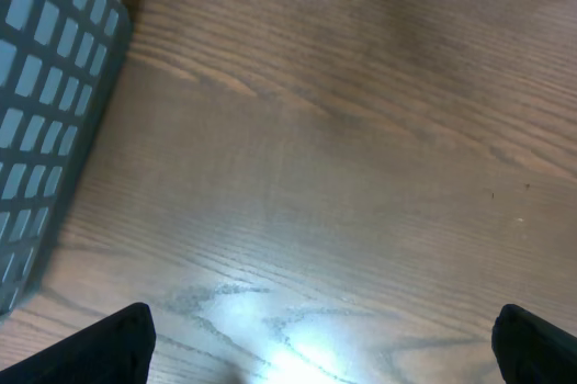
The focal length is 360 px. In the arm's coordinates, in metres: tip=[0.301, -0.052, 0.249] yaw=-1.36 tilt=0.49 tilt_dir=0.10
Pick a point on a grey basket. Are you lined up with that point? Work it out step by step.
Grey basket: at (48, 44)
Where the gripper would land: (306, 238)
Error right in the picture ~ -0.177 m
Error up in the picture ~ 0.139 m
Picture right, in the arm's axes = (cos(yaw), sin(yaw)) = (cos(-1.36), sin(-1.36)) = (0.209, -0.978)
Picture up, in the arm's axes = (-sin(yaw), cos(yaw)) = (0.978, 0.209)
Move = error right * picture right + error up * picture up = -0.177 * (0.209, -0.978) + 0.139 * (0.978, 0.209) = (0.099, 0.202) m
Target = tip + move = (0.301, -0.052) + (0.099, 0.202) = (0.400, 0.150) m
Length of the move = sqrt(0.099**2 + 0.202**2) = 0.225 m
Lined up (within 0.02 m)? 0.225 >= 0.02, so no
